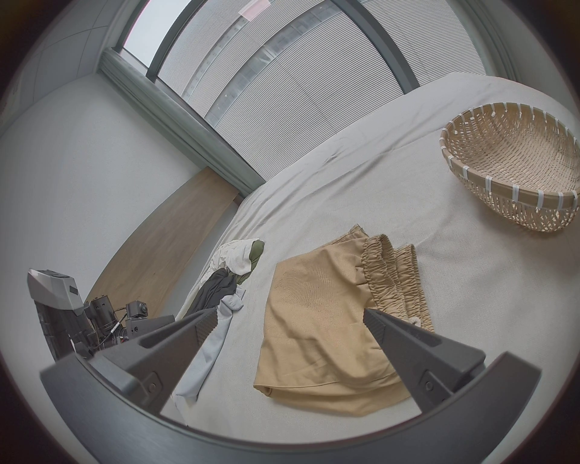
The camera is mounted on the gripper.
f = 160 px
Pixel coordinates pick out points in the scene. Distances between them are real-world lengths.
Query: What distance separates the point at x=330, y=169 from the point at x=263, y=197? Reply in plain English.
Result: About 52 cm, straight-line.
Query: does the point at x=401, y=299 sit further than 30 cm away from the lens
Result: no
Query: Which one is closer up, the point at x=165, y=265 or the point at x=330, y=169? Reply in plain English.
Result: The nearer one is the point at x=330, y=169.
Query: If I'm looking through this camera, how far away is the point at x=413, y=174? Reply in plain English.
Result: Close to 26 cm.
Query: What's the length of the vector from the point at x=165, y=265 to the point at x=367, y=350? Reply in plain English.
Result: That's roughly 106 cm.
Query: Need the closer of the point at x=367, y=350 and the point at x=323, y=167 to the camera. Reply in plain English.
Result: Going with the point at x=367, y=350.
